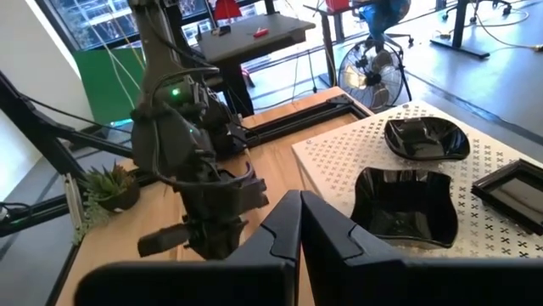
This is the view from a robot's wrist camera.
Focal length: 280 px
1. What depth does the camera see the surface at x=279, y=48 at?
1106 mm or so.
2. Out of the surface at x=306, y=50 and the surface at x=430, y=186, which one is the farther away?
That would be the surface at x=306, y=50.
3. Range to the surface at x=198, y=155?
Its depth is about 305 mm.
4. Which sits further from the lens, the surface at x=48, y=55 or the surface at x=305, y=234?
The surface at x=48, y=55, I'd say.
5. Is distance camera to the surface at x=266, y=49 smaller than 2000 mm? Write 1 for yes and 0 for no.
1
